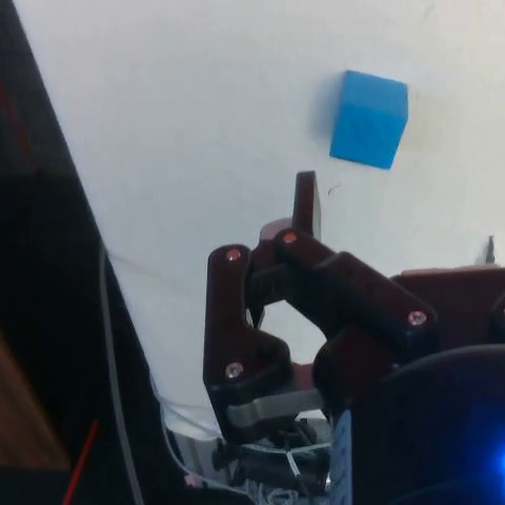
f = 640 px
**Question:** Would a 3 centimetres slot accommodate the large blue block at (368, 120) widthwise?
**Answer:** no

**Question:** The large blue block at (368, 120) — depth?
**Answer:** 46 centimetres

